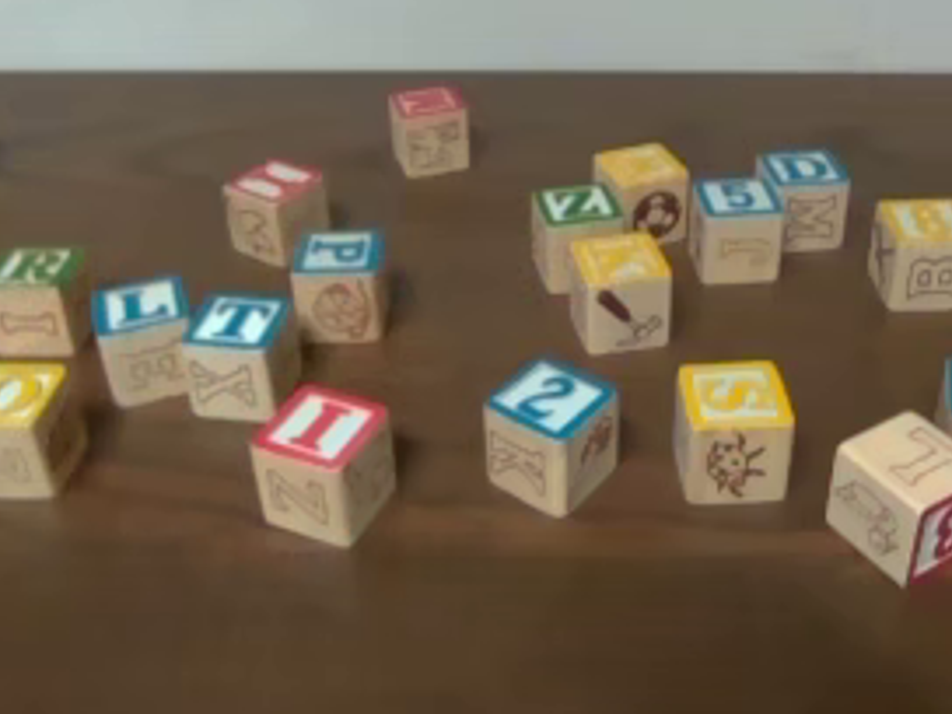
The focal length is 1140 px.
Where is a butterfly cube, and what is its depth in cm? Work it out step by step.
Position in the image: (554, 407)
Edge pixels: (484, 410), (614, 462)
Apparent size = √((614 − 484)² + (462 − 410)²) = 140 px
True size ≈ 4.2 cm
Distance from the camera = focal length × true size / apparent size = 1140 × 4.2 / 140 = 34.2 cm
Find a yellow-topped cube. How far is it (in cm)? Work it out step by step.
Position in the image: (733, 400)
Edge pixels: (735, 362), (735, 502)
Apparent size = 502 − 362 = 140 px
True size ≈ 4.1 cm
Distance from the camera = focal length × true size / apparent size = 1140 × 4.1 / 140 = 33.4 cm
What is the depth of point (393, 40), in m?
0.620
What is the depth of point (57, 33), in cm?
63.6
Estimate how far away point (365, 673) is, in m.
0.290
